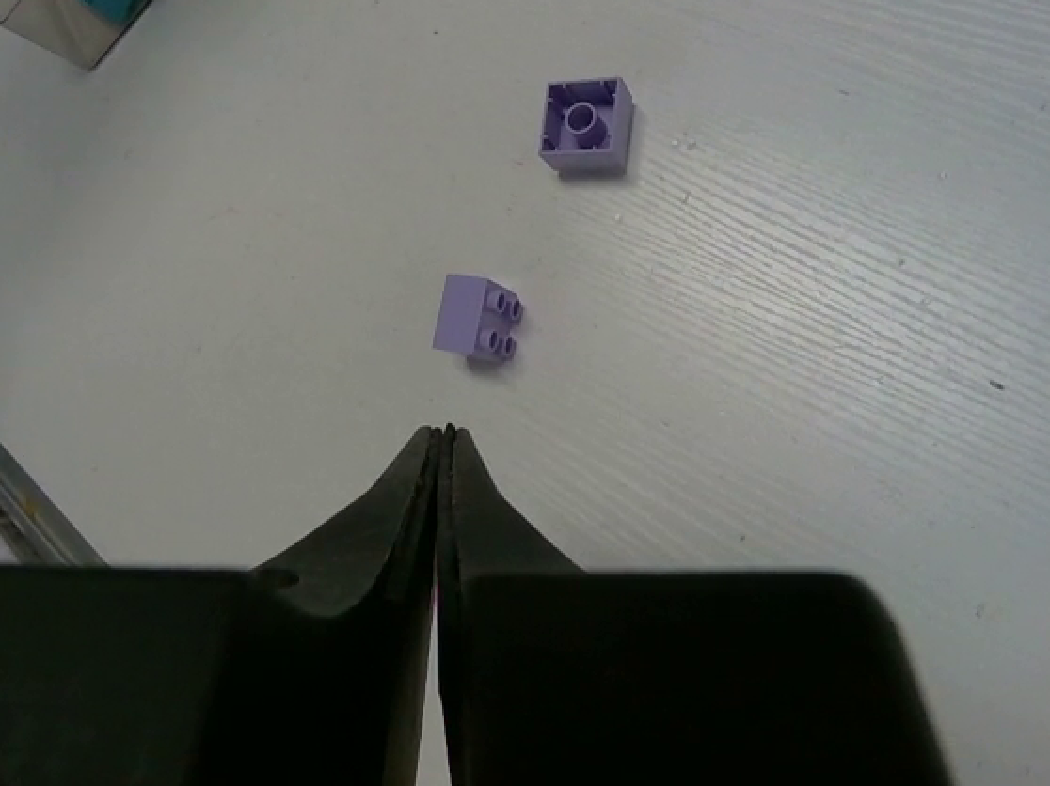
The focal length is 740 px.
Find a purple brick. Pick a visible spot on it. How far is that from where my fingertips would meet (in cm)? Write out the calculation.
Where the fingertips would meet: pixel (443, 445), depth ~ 14.9 cm
Purple brick: pixel (480, 314), depth ~ 29.7 cm
Forward = object depth - fingertip depth = 29.7 - 14.9 = 14.8 cm
Right of the fingertips ~ 0.9 cm
Down from the fingertips ~ -3.6 cm
Straight-line distance = sqrt(forward**2 + right**2 + down**2) = sqrt(14.8**2 + 0.9**2 + (-3.6)**2) = 15.3 cm
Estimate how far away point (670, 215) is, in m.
0.30
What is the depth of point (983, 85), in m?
0.26
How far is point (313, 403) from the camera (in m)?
0.37
